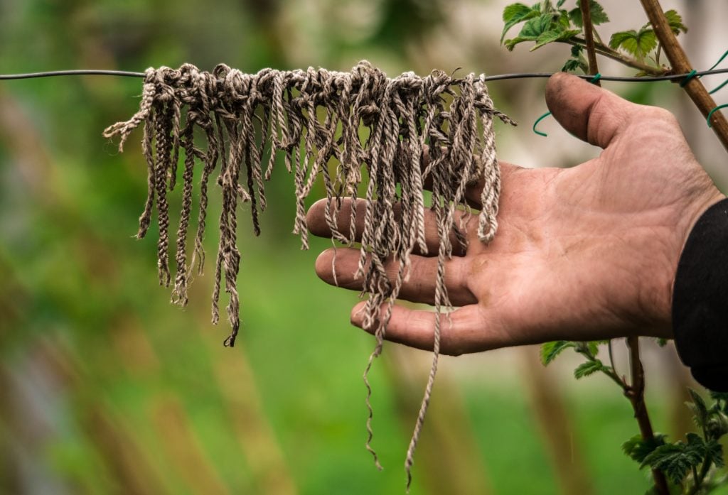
| point-to-point distance the point at (655, 261)–the knotted twine at (307, 154) | 15.4 cm |
| depth to the knotted twine at (307, 154) | 45.4 cm |
| the point at (426, 118) depth (from camera) | 45.9 cm |
| the point at (655, 261) depth (from camera) | 43.8 cm |
